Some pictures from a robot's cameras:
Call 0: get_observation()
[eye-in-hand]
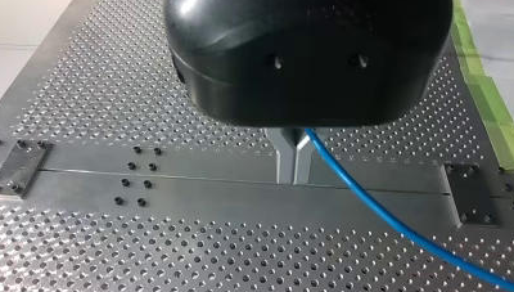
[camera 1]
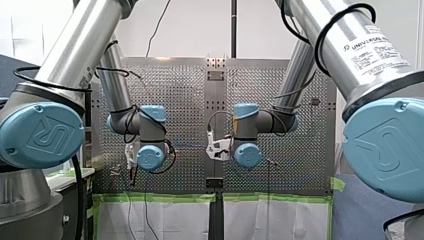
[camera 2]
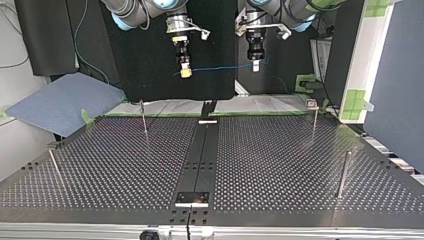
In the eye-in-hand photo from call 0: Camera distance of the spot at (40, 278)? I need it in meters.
0.450
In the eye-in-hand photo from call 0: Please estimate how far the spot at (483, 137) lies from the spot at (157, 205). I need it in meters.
0.497
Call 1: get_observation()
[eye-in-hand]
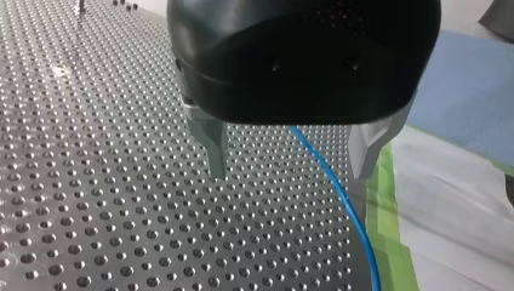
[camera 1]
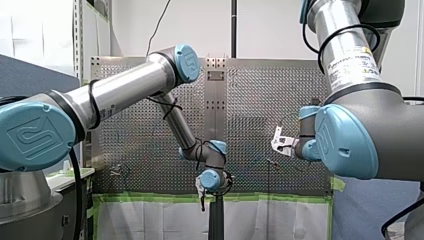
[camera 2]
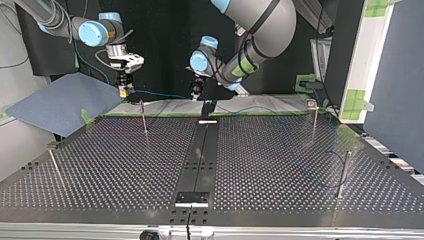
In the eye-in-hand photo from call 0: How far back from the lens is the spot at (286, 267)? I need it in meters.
0.459
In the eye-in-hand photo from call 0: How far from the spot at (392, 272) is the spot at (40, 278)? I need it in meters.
0.411
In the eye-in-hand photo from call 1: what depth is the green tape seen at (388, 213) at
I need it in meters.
0.449
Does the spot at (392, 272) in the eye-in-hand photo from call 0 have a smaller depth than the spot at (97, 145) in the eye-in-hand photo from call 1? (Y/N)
N.
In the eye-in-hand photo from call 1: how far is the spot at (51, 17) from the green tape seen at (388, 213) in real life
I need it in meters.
0.583
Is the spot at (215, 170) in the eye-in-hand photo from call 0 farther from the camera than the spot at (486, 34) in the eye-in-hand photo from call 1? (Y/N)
N.
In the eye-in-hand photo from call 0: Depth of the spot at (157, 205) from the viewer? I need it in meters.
0.516
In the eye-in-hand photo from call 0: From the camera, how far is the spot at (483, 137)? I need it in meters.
0.600
